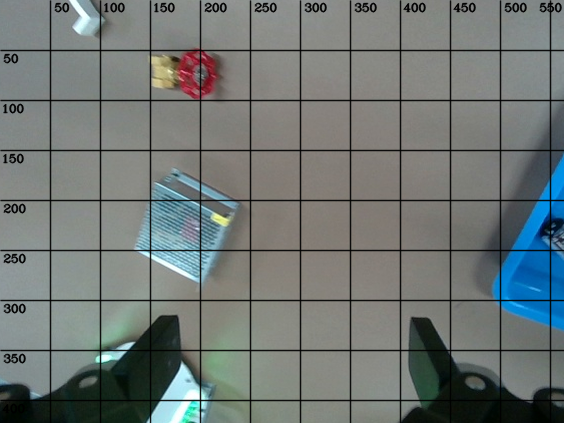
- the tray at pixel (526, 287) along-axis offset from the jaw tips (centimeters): 28.5
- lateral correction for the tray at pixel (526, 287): right
